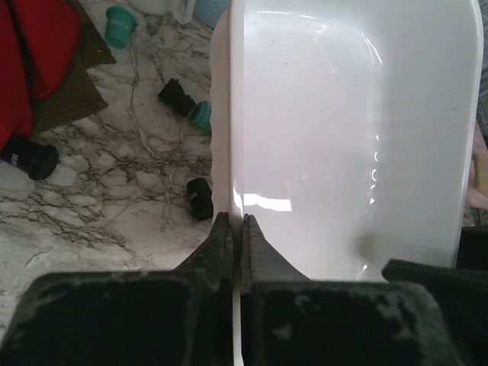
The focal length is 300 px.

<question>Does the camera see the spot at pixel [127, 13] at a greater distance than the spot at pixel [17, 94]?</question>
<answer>Yes</answer>
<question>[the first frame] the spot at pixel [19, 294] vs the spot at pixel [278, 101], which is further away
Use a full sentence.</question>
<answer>Of the spot at pixel [19, 294] and the spot at pixel [278, 101], the more remote from the camera is the spot at pixel [19, 294].</answer>
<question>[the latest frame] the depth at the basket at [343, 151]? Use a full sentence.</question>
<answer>The camera sees the basket at [343, 151] at a depth of 232 mm.</answer>
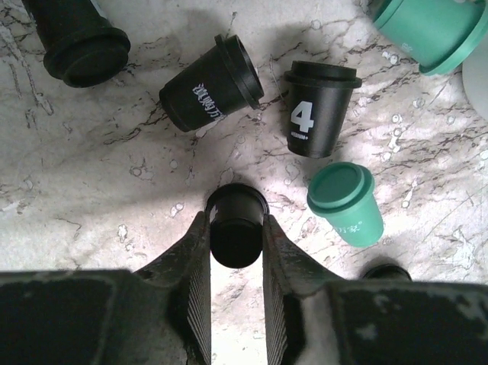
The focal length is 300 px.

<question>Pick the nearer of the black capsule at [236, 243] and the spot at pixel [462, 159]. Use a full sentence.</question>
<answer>Of the spot at pixel [462, 159] and the black capsule at [236, 243], the one nearer the lens is the black capsule at [236, 243].</answer>
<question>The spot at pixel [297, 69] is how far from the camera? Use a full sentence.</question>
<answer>Relative to the camera, the spot at pixel [297, 69] sits at a depth of 134 mm.</answer>
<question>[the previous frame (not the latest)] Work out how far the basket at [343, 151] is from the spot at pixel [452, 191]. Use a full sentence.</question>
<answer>Taking depth into account, the basket at [343, 151] and the spot at pixel [452, 191] are 78 mm apart.</answer>
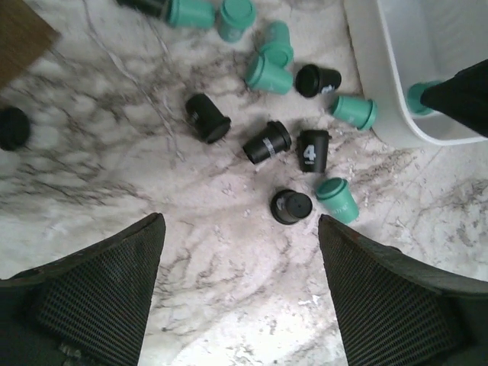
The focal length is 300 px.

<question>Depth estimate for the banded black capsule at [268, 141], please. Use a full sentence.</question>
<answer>The camera sees the banded black capsule at [268, 141] at a depth of 289 mm.</answer>
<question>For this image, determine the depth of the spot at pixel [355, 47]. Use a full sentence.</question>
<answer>The depth at the spot at pixel [355, 47] is 345 mm.</answer>
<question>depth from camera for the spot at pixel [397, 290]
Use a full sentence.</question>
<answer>The camera sees the spot at pixel [397, 290] at a depth of 75 mm.</answer>
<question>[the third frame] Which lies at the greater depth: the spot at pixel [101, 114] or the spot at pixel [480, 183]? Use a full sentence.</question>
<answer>Between the spot at pixel [480, 183] and the spot at pixel [101, 114], the one that lies farther from the camera is the spot at pixel [480, 183].</answer>
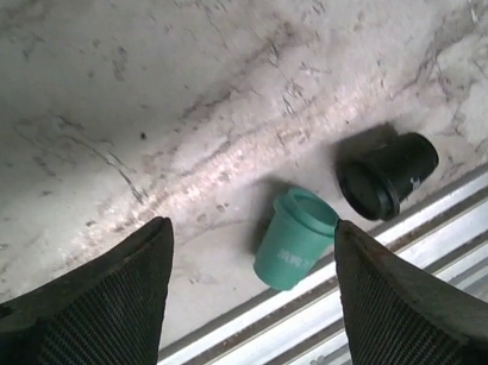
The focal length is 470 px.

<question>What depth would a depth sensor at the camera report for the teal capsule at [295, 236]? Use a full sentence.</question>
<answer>The teal capsule at [295, 236] appears at a camera distance of 213 mm.</answer>
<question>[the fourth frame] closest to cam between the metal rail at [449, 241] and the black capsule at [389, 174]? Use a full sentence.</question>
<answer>Of the two, the metal rail at [449, 241] and the black capsule at [389, 174], the one nearest the camera is the black capsule.</answer>
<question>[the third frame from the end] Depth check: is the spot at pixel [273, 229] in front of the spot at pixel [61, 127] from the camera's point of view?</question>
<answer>Yes</answer>
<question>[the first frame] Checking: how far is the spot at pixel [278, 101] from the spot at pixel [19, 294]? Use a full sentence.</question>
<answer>The spot at pixel [19, 294] lies at a distance from the spot at pixel [278, 101] of about 270 mm.</answer>
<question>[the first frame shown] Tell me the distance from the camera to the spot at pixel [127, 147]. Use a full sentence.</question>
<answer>The depth of the spot at pixel [127, 147] is 344 mm.</answer>
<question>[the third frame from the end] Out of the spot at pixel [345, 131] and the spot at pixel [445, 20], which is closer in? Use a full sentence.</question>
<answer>For the spot at pixel [345, 131] versus the spot at pixel [445, 20], closer to the camera is the spot at pixel [445, 20].</answer>
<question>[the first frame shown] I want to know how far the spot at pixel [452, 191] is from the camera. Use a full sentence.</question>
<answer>The range from the camera to the spot at pixel [452, 191] is 203 mm.</answer>
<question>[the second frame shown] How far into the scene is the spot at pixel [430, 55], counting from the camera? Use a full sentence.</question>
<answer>The range from the camera to the spot at pixel [430, 55] is 141 mm.</answer>
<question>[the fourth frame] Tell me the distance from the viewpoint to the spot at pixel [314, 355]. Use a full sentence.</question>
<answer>The z-distance from the camera to the spot at pixel [314, 355] is 280 mm.</answer>
